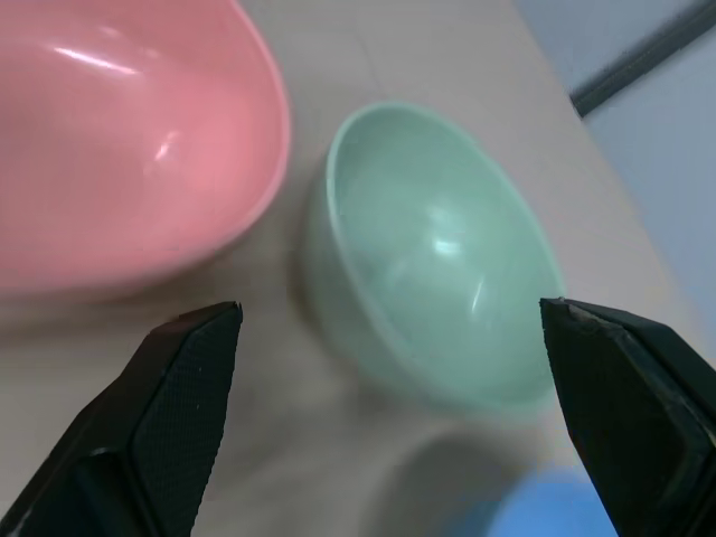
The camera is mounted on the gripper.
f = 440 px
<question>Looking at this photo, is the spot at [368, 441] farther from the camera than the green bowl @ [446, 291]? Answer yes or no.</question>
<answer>No</answer>
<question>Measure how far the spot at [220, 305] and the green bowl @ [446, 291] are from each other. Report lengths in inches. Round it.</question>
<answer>7</answer>
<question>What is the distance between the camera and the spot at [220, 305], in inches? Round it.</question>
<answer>4</answer>
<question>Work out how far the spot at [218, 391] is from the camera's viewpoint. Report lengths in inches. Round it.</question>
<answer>3</answer>
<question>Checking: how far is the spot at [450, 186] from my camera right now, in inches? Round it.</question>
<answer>10</answer>
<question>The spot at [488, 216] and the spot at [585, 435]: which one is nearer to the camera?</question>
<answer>spot at [585, 435]</answer>
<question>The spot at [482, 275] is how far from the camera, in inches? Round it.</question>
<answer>10</answer>
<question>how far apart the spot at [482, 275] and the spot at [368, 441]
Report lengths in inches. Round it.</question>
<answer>4</answer>
